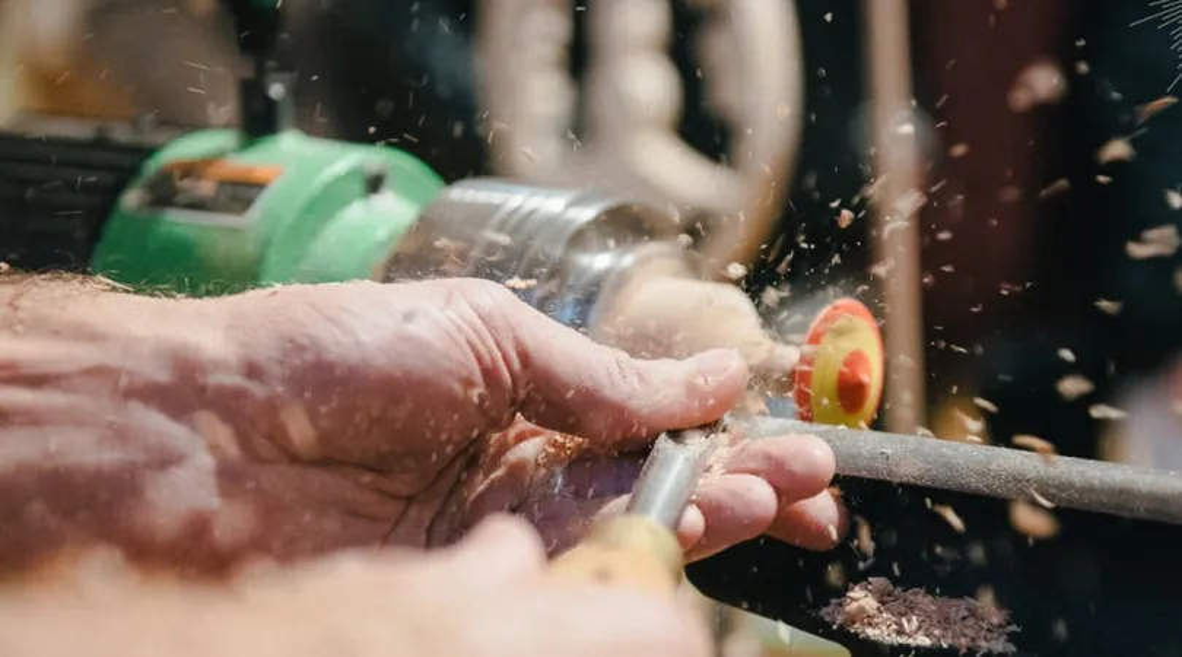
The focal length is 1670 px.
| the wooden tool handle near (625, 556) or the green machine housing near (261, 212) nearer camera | The wooden tool handle. |
